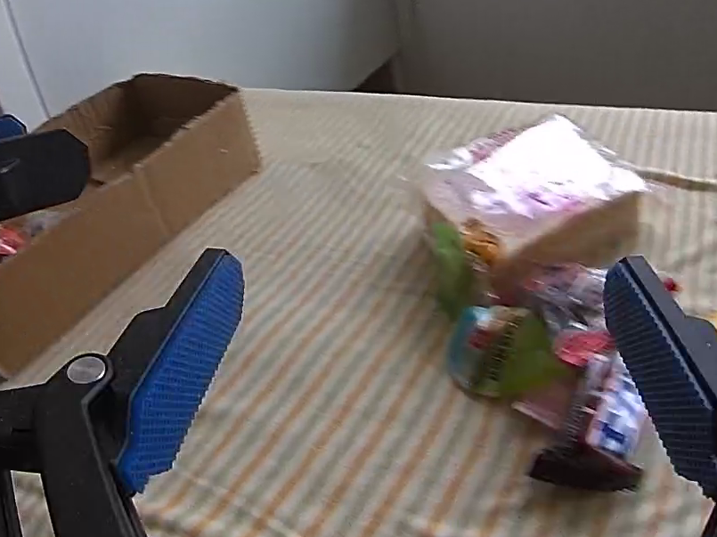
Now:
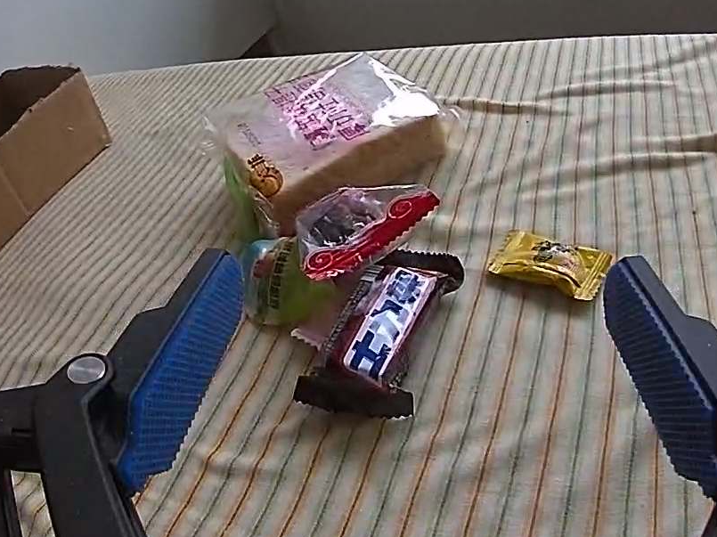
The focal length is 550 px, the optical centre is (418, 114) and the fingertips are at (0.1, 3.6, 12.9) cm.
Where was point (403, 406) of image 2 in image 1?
[632, 481]
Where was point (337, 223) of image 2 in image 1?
[585, 304]
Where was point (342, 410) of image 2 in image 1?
[571, 484]
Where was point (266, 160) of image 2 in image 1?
[483, 224]
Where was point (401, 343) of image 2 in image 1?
[641, 424]
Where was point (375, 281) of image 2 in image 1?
[607, 360]
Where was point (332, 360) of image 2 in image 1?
[579, 441]
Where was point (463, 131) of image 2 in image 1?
[655, 205]
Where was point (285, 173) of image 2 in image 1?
[502, 239]
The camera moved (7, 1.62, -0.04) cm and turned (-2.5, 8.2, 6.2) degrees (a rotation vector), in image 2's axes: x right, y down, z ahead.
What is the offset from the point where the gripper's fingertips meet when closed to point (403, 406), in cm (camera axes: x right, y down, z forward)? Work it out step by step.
Same point in image 1: (632, 481)
Lens distortion: too large to triangulate
Estimated depth ≈ 16.2 cm
Right of the camera ≈ -0.5 cm
Down from the camera ≈ 9.6 cm
From the fingertips = (right, down, depth) − fingertips = (-0.5, 9.6, 16.2) − (0.1, 3.6, 12.9) = (-0.6, 6.0, 3.3) cm
Between the fingers? no
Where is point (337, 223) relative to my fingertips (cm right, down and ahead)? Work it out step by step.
Same point in image 1: (585, 304)
Lens distortion: too large to triangulate
Estimated depth ≈ 19.8 cm
Right of the camera = (x − centre x) × depth / focal length = (337 − 418) × 19.8 / 550 = -2.9 cm
Down from the camera = (y − centre y) × depth / focal length = (223 − 114) × 19.8 / 550 = 3.9 cm
From the fingertips = (right, down, depth) − fingertips = (-2.9, 3.9, 19.8) − (0.1, 3.6, 12.9) = (-3.0, 0.3, 6.9) cm
Between the fingers? no
